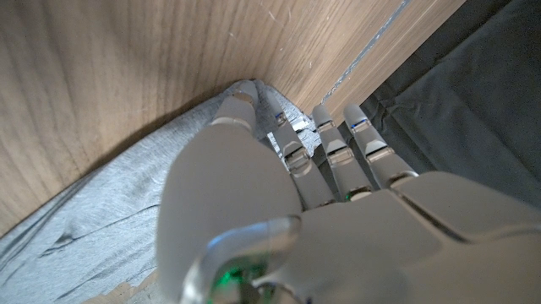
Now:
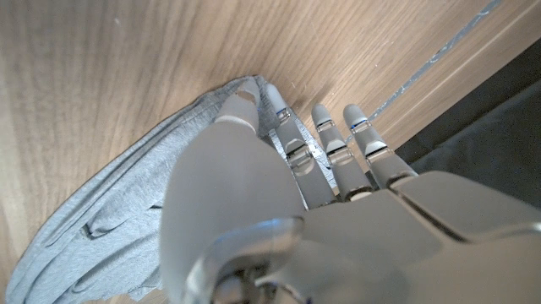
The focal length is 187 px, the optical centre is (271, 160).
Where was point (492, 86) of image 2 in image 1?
out of view
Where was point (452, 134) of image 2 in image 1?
[464, 37]
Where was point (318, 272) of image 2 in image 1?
moved
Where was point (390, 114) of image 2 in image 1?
[399, 25]
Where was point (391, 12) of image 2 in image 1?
out of view
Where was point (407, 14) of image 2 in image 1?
out of view
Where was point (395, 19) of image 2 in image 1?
out of view
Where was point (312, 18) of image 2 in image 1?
out of view
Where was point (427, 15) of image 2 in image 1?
out of view
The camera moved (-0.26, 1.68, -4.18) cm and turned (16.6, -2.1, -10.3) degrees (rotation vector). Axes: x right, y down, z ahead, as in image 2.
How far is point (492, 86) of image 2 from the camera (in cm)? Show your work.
Match in image 1: out of view, so can't triangulate
Depth by eye ≈ 38.4 cm
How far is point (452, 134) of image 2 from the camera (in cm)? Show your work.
Match in image 1: (464, 37)
Lens distortion: small, but non-square pixels can throw off triangulation
Depth by eye ≈ 42.0 cm
